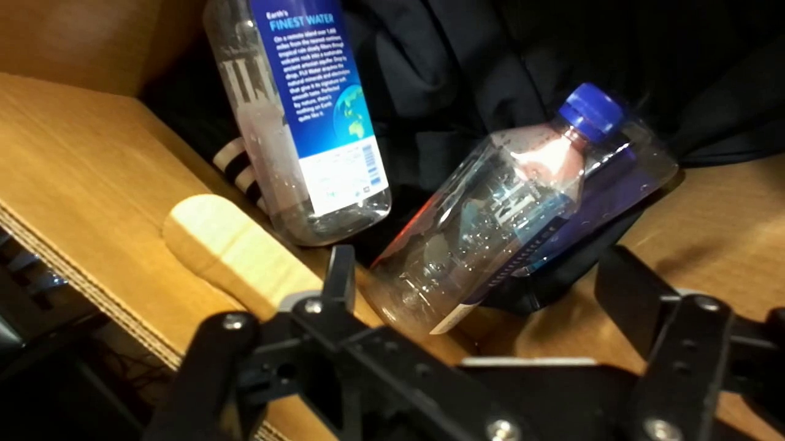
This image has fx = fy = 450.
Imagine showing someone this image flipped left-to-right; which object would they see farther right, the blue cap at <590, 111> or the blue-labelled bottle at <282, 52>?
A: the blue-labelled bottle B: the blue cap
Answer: A
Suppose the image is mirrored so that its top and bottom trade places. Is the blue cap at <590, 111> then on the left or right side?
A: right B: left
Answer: A
